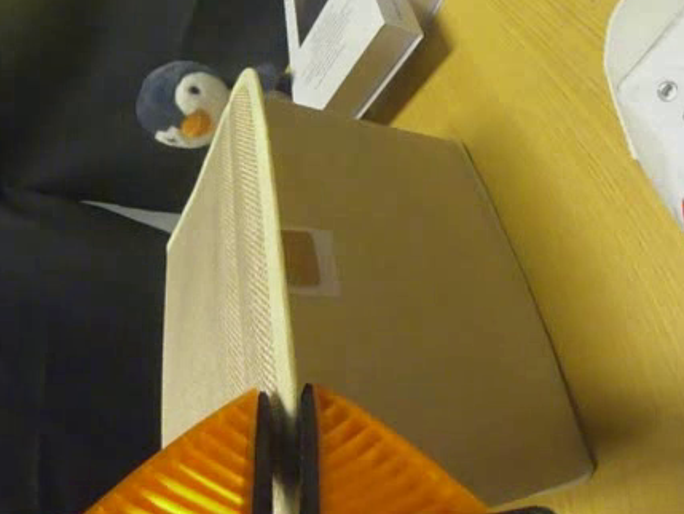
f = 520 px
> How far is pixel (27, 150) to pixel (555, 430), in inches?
45.0 inches.
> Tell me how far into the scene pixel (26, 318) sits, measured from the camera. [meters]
0.883 meters.
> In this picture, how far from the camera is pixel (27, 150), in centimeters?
98.0 centimeters.
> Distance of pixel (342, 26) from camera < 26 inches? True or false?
True.
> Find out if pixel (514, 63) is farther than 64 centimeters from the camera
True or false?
False.
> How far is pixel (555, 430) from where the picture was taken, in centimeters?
24.5 centimeters.
